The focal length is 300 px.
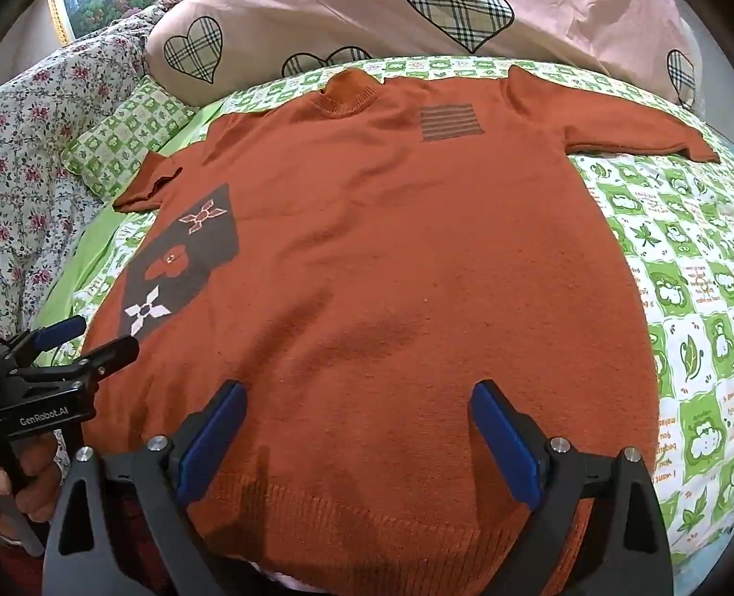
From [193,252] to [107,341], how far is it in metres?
0.128

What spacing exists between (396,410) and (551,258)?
124mm

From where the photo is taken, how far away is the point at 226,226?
0.822 feet

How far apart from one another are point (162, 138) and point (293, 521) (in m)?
0.813

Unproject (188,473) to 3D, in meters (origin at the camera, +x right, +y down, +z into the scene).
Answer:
(-0.049, 0.048, 0.059)

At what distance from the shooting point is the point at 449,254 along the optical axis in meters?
0.176

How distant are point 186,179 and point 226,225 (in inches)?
7.95

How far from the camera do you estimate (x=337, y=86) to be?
0.338 m

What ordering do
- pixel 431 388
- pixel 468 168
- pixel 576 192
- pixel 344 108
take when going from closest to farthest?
pixel 431 388, pixel 576 192, pixel 468 168, pixel 344 108

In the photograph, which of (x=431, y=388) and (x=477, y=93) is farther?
(x=477, y=93)

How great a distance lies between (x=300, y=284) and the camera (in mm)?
184

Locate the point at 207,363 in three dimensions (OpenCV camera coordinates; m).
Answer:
(-0.099, 0.040, 0.161)

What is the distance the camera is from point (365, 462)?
0.398ft

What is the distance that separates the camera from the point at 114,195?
466 millimetres

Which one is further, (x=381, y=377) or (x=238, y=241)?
(x=238, y=241)

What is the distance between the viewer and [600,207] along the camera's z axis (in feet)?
0.530

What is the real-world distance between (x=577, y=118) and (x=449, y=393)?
0.322 metres

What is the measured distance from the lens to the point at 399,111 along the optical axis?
0.297 meters

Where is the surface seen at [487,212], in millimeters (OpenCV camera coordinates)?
(84, -59, 187)

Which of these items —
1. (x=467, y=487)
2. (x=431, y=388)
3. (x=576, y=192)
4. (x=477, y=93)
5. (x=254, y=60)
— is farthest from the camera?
(x=254, y=60)

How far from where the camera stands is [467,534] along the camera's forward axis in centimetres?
9.2

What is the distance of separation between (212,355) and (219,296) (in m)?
0.047

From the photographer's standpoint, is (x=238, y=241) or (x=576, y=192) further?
(x=238, y=241)
